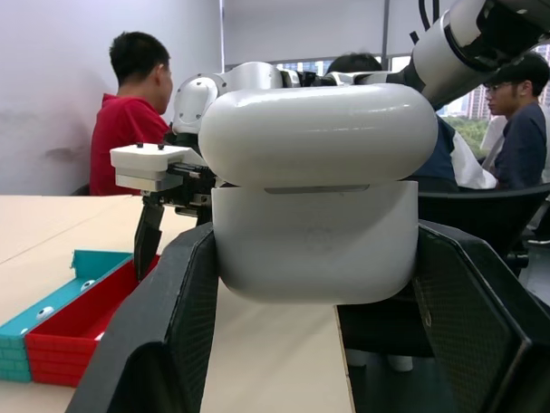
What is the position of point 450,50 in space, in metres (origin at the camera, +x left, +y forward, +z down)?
(-0.148, 0.298, -0.132)

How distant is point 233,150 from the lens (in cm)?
7.5

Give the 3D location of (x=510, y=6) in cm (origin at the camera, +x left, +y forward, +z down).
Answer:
(-16.3, 24.5, -13.9)

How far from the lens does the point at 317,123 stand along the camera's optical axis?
72mm

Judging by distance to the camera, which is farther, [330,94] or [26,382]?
[26,382]

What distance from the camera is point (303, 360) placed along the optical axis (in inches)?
10.56

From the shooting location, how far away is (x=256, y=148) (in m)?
0.074

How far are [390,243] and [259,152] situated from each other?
0.124ft

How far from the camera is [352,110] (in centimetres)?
7.2

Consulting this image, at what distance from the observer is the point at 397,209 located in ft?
0.276

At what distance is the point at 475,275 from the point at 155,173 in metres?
0.236

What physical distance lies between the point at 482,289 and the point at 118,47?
1.237 metres

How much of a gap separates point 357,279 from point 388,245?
0.035 feet

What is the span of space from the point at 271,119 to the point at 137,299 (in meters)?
0.043

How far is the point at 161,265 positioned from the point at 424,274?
0.061 meters

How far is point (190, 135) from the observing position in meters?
0.327

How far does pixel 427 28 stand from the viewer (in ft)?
1.439

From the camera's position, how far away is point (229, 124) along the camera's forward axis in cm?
7.3

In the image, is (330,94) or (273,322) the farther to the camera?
(273,322)

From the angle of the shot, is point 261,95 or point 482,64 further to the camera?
point 482,64

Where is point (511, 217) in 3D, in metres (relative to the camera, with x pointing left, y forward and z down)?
(-0.556, 0.833, 0.027)
